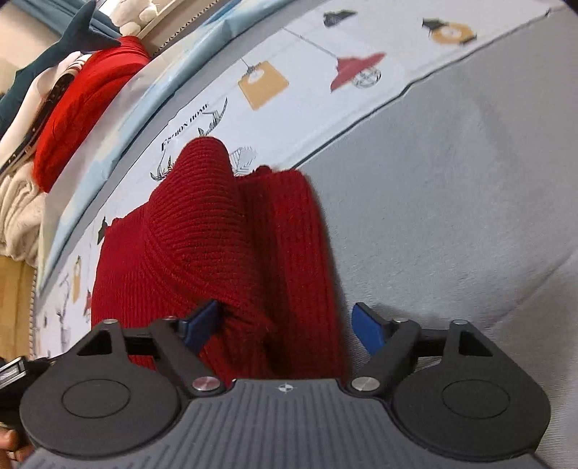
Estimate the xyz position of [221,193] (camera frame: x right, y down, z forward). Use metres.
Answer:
(-0.046, -0.034, 0.184)

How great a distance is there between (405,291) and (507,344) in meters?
0.08

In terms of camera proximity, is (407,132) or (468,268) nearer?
(468,268)

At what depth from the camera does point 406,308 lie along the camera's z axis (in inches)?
6.53

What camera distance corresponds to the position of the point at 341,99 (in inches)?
9.96

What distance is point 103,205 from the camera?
0.54m

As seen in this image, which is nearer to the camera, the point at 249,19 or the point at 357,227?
the point at 357,227

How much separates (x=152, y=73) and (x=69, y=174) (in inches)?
17.29

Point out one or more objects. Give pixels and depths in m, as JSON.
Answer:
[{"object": "grey printed bedsheet", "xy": [452, 180], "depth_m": 0.174}]

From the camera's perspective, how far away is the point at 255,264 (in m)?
0.18

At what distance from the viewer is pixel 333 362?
5.79 inches

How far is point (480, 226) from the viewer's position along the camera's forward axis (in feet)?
0.50

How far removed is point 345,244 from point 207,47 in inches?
22.70

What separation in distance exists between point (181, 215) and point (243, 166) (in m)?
0.14

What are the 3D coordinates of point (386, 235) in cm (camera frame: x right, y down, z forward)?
(7.3, -0.5, 19.0)

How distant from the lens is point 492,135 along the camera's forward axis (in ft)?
0.53

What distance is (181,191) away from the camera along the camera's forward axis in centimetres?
18.4

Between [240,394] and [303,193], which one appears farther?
[303,193]
